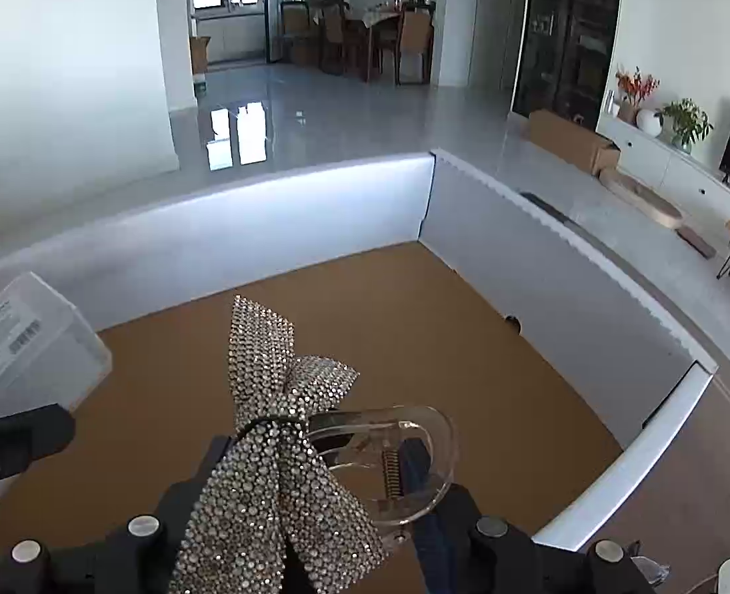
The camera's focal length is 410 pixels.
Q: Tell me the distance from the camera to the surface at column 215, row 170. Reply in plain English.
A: 1.77 metres.
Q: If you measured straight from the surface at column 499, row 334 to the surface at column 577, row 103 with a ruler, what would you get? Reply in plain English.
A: Close to 3.02 metres.
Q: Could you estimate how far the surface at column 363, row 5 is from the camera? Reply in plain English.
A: About 4.02 metres.
